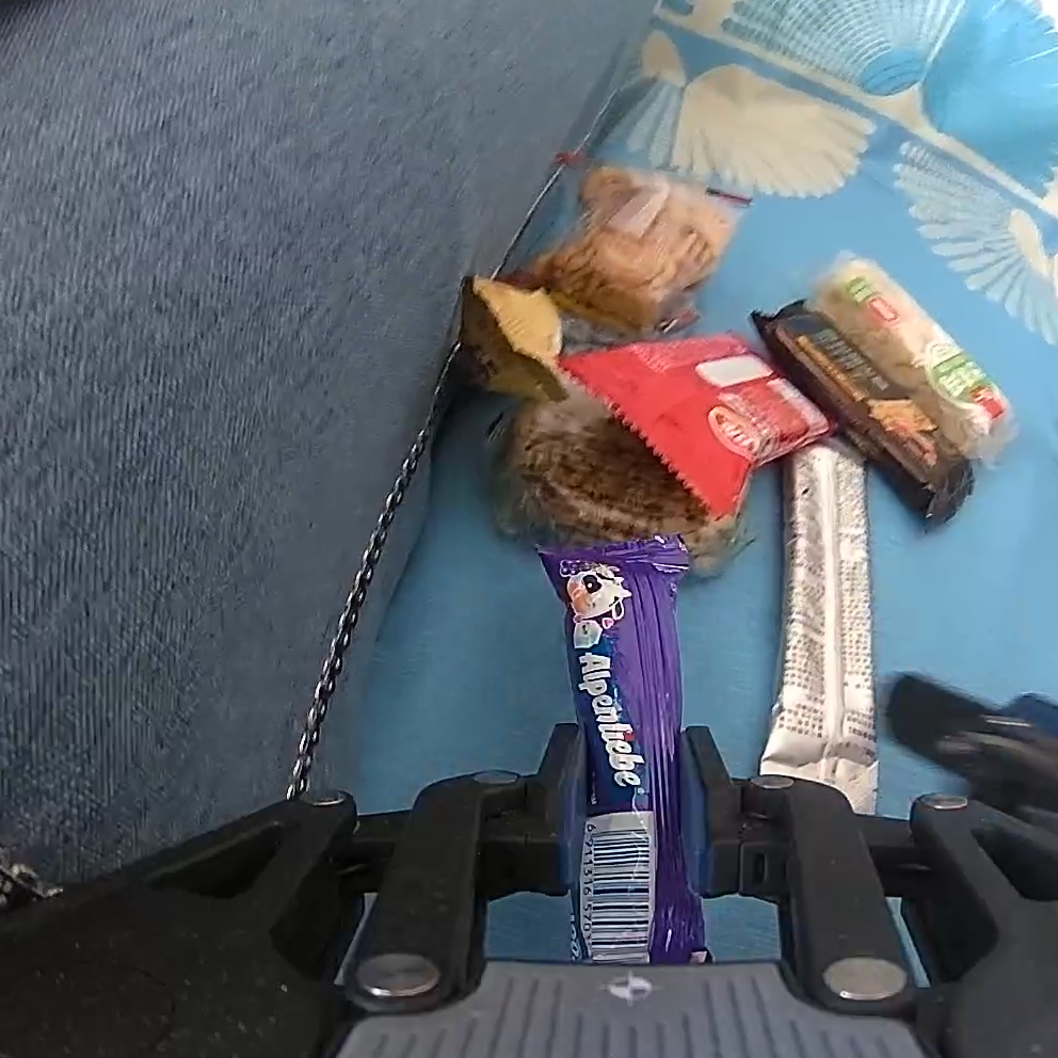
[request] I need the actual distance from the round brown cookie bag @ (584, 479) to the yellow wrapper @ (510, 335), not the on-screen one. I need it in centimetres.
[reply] 5.8 centimetres.
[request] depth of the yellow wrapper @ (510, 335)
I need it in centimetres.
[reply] 18.8 centimetres.
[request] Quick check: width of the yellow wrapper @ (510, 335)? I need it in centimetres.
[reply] 2.7 centimetres.
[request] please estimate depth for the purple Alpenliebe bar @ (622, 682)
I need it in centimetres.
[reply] 14.6 centimetres.
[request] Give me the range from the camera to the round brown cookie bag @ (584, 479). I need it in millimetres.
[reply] 233 millimetres.
